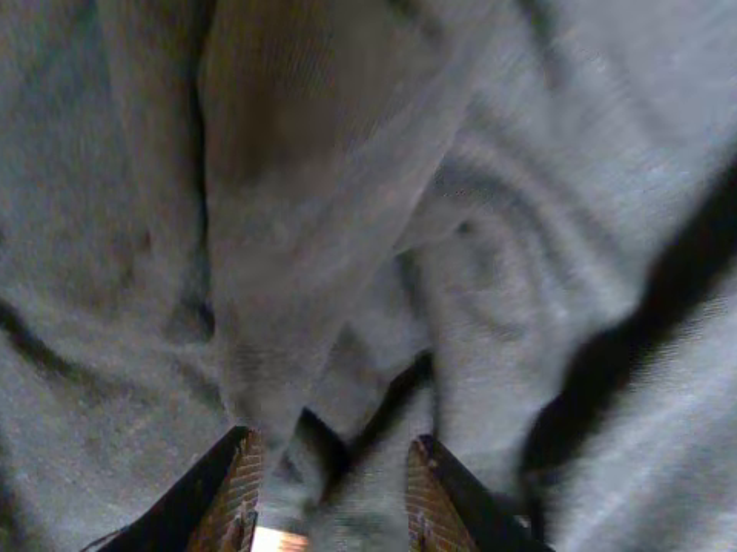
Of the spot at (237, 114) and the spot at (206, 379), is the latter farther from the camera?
Yes
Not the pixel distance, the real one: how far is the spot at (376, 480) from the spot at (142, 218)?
9.8 cm
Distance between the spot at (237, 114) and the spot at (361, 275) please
4.6 cm
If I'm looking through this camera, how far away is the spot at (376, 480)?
14.7 cm
